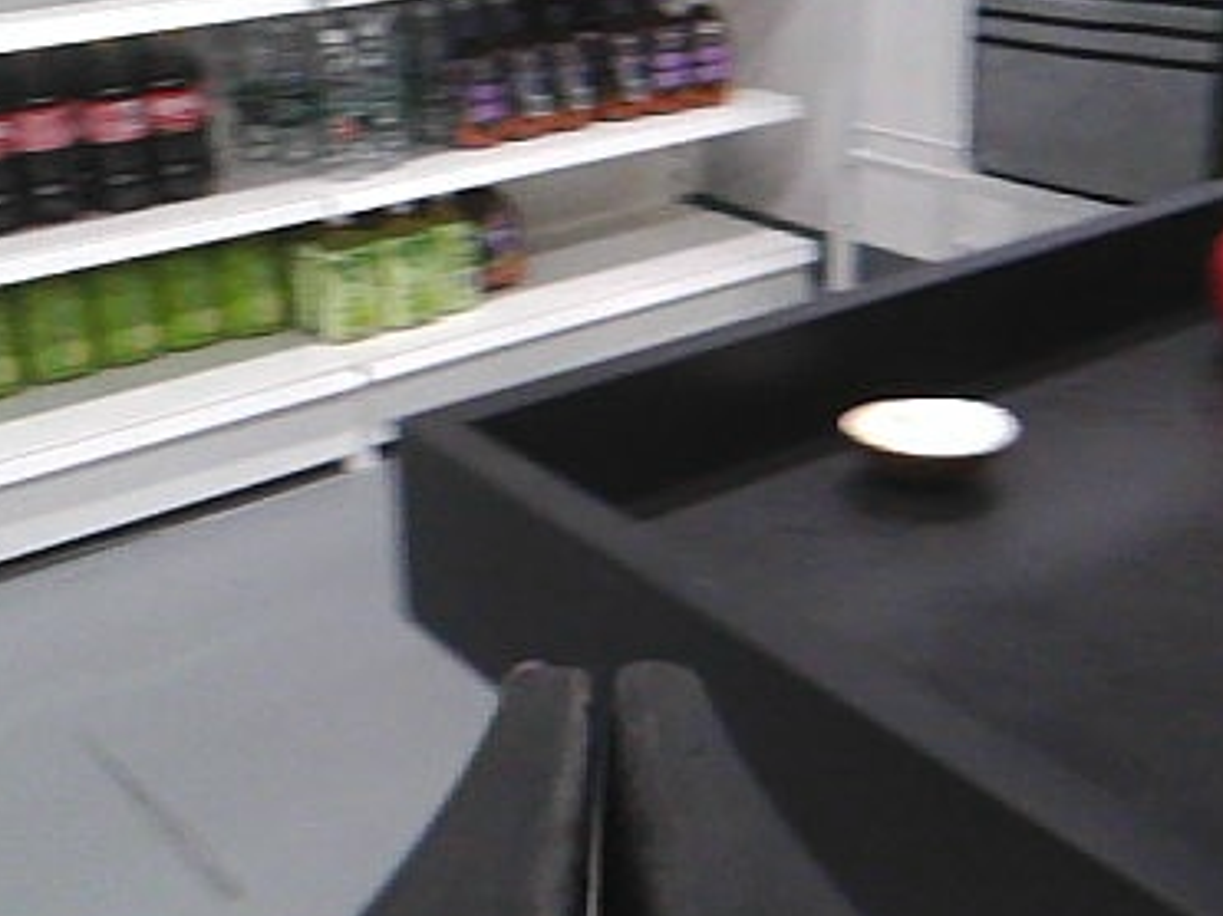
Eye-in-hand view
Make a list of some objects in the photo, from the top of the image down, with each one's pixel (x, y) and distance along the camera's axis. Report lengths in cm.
1. dark soda bottle: [176, 97], 237.0 cm
2. dark soda bottle: [113, 113], 232.2 cm
3. dark soda bottle: [44, 116], 227.3 cm
4. green package: [252, 275], 258.0 cm
5. green package: [123, 301], 247.6 cm
6. green package: [189, 304], 254.3 cm
7. green package: [57, 341], 244.1 cm

